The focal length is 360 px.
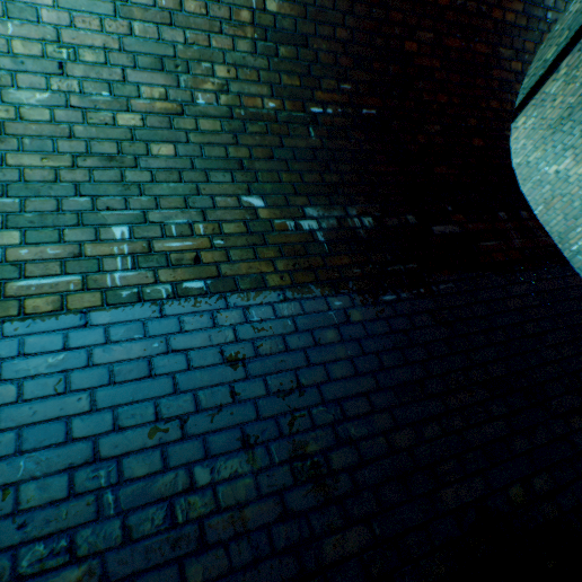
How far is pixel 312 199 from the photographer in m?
2.36

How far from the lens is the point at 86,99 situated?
2005mm

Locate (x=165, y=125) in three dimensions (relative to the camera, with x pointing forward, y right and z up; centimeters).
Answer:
(216, -76, 98)

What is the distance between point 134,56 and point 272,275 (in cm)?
155

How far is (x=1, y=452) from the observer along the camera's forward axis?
46.4 inches

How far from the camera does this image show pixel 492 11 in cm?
329

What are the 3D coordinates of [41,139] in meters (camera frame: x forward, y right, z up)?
(1.86, -1.31, 0.79)

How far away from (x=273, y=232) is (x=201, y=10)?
151cm

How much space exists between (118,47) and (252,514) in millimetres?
2537

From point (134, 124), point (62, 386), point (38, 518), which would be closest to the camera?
point (38, 518)

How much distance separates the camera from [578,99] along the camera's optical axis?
5.25 meters

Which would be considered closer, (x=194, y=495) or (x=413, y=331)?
(x=194, y=495)

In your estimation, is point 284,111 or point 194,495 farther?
point 284,111

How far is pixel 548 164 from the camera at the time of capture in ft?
19.8

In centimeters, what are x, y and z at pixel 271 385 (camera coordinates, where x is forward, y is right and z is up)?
(161, -9, -43)

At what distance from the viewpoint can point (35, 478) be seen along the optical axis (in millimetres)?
1168

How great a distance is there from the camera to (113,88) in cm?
208

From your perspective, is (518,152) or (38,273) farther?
(518,152)

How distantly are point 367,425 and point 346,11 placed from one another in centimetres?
287

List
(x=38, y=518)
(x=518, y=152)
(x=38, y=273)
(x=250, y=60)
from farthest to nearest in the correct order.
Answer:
(x=518, y=152) > (x=250, y=60) > (x=38, y=273) > (x=38, y=518)

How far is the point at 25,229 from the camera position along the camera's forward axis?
165cm

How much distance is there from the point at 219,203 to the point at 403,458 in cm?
162

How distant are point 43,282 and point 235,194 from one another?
112cm
